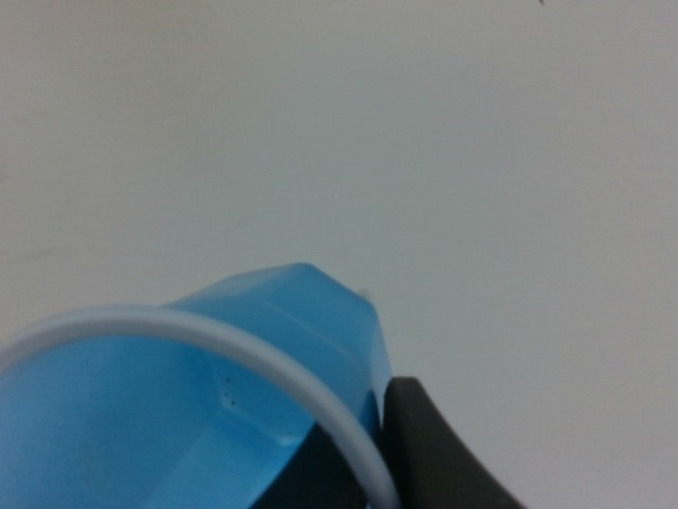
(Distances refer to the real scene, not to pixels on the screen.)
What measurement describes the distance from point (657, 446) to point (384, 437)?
18.6 centimetres

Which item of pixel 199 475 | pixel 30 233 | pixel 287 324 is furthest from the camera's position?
pixel 30 233

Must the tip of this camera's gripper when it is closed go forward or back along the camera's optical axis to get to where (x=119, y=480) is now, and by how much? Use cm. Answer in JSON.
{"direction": "forward", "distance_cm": 2.3}

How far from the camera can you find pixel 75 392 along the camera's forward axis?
5.69 inches

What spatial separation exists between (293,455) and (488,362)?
17.5cm

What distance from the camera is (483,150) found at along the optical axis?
240mm

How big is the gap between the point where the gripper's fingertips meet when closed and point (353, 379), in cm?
7.6

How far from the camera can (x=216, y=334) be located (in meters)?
0.171

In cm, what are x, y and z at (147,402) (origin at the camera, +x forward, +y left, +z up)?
(15.1, 4.5, -3.5)

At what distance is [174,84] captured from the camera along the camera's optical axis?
247 mm

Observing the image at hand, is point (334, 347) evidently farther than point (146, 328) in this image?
Yes

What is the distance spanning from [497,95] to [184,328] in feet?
0.469

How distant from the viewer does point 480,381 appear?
250 mm

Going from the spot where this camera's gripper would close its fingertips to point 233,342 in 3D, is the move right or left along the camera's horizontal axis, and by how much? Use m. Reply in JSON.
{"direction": "left", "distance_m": 0.034}

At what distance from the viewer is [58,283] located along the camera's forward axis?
26.1 cm

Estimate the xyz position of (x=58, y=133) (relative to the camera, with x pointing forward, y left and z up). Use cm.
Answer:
(25.4, 11.1, 4.8)

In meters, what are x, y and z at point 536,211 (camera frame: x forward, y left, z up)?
(0.241, -0.074, 0.016)

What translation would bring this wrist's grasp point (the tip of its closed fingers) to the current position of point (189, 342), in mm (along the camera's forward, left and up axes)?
(47, 45, 9)

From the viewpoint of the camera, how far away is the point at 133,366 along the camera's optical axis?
0.154 m

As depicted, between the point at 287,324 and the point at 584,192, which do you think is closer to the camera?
the point at 287,324

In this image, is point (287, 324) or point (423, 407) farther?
point (287, 324)

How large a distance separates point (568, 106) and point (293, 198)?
0.355ft

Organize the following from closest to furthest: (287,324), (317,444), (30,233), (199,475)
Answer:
(317,444)
(199,475)
(287,324)
(30,233)

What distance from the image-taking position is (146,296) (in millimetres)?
259

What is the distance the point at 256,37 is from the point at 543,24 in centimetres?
10.6

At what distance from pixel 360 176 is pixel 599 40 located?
99mm

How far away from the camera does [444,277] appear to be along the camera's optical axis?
0.247 m
